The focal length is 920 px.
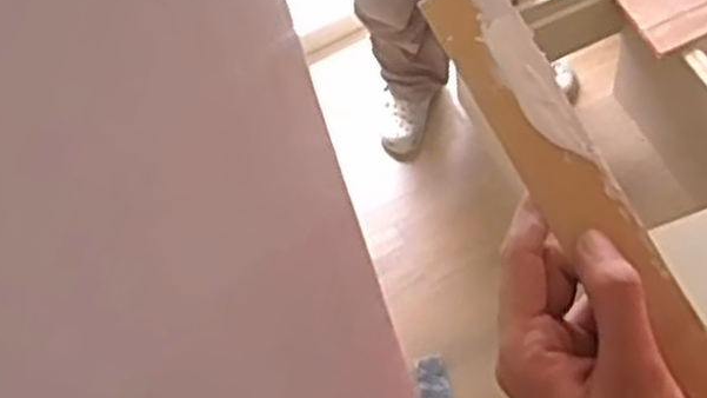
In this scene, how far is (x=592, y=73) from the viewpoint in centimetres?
212.3

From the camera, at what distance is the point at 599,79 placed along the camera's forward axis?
6.952 feet

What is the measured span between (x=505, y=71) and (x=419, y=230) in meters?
1.674

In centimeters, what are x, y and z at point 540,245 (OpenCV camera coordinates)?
(7.1, 1.7, 34.3)

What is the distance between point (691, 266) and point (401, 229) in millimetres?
754

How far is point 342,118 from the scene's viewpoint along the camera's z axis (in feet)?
7.291

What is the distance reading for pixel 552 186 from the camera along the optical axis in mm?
347

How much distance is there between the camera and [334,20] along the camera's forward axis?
2117mm

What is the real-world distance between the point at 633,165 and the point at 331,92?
29.23 inches

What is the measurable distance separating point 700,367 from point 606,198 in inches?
2.75

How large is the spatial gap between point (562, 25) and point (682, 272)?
612 mm

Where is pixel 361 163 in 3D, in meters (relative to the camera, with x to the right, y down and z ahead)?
(0.025, -0.089, 2.233)

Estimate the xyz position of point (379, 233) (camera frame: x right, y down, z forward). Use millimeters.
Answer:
(62, 75, 2058)

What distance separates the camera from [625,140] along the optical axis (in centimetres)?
212.9

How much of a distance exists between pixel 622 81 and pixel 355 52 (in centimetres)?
63.5

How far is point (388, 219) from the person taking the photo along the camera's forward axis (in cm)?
207.4

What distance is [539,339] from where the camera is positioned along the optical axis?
12.98 inches

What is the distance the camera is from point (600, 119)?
2.125 m
